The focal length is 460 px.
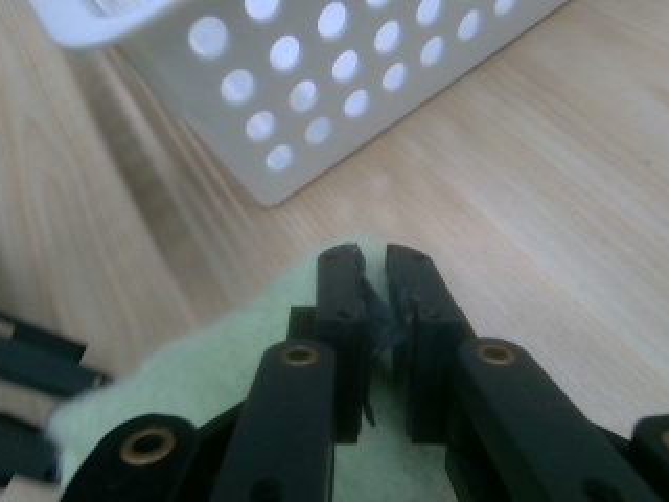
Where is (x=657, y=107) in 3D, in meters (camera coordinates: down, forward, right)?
(-0.044, 0.141, 0.100)

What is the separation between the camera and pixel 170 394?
11.7 centimetres

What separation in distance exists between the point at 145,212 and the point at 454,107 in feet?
0.410

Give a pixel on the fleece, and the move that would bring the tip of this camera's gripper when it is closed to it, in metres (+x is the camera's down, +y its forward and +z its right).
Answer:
(210, 367), offset (0.025, 0.012, -0.041)

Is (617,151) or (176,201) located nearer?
(617,151)

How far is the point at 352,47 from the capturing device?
0.125 m

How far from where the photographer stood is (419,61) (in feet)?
0.474

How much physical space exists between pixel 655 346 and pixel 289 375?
10.0 centimetres

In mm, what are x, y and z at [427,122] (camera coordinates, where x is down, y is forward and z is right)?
(-46, 162, 33)

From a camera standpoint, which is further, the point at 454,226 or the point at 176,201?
the point at 176,201

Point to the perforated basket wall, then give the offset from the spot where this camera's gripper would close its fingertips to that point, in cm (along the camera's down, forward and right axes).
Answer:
(356, 95), offset (-5.5, 2.8, 0.0)

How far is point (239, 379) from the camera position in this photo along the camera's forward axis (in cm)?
11.7

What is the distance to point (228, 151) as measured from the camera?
13.0 cm

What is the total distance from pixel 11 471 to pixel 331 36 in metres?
0.132

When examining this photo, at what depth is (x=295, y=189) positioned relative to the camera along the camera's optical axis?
159mm

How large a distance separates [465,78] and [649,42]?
5.9 centimetres

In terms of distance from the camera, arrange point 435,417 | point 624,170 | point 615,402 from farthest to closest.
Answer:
point 624,170 → point 615,402 → point 435,417

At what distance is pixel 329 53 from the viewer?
0.122 meters

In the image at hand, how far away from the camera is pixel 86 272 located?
0.175 meters
